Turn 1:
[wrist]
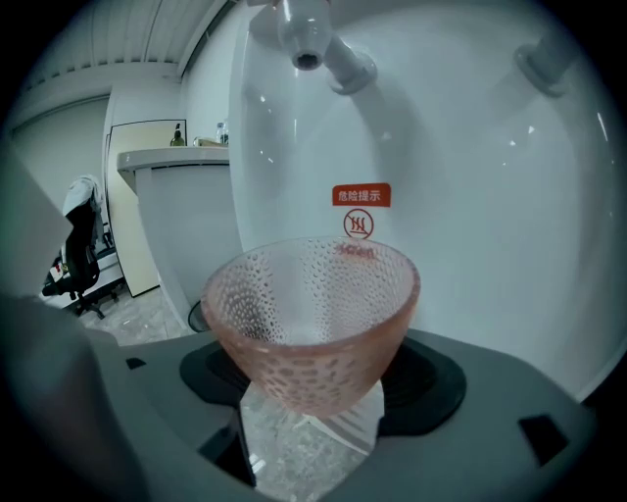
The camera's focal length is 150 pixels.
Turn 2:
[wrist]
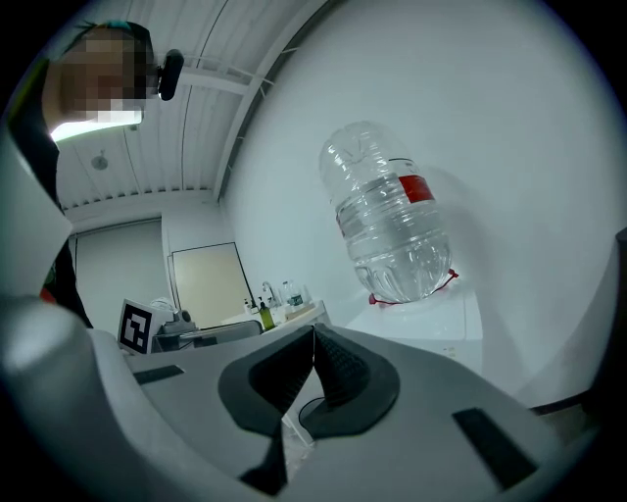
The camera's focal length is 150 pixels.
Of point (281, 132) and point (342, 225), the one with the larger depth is point (281, 132).
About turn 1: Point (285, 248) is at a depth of four inches.
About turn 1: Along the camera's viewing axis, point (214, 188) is eighteen inches out.
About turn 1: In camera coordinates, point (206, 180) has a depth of sixteen inches.
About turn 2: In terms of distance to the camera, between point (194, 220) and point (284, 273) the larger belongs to point (194, 220).
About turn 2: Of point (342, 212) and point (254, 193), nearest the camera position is point (342, 212).
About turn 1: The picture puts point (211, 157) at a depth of fifteen inches.
